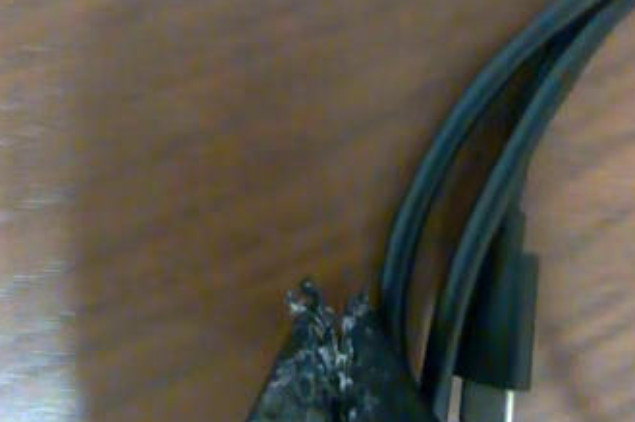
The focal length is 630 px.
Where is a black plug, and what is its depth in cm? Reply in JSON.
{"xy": [496, 343], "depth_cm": 10.0}
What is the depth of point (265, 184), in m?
0.10
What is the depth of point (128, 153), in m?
0.10
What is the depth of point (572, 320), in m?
0.11
